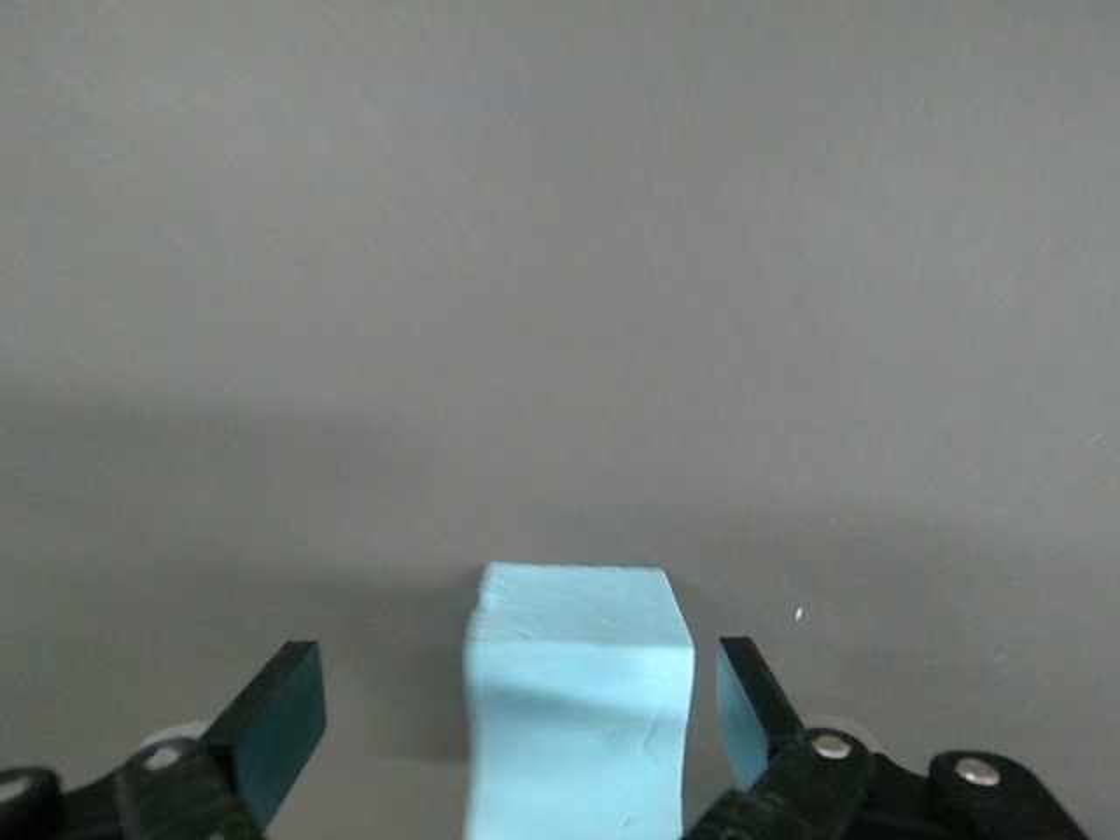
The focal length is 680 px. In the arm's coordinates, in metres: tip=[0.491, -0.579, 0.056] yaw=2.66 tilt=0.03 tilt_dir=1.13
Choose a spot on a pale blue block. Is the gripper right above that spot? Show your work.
Pale blue block: pixel (578, 657)
Going straight down, the gripper lands at: (526, 658)
Gap right in the picture ≈ 0.014 m
Gap up in the picture ≈ 0.001 m
Picture right, in the arm's axes = (cos(yaw), sin(yaw)) = (cos(2.66), sin(2.66)) = (-0.886, 0.463)
Picture up, in the arm's axes = (-sin(yaw), cos(yaw)) = (-0.463, -0.886)
Move = gap right × picture right + gap up × picture up = 0.014 × (-0.886, 0.463) + 0.001 × (-0.463, -0.886) = (-0.013, 0.006) m
Goal = tip + move = (0.491, -0.579) + (-0.013, 0.006) = (0.478, -0.573) m
Length of the move = √((-0.013)² + 0.006²) = 0.014 m
Lined up (within 0.02 m)? 0.014 < 0.02, so yes
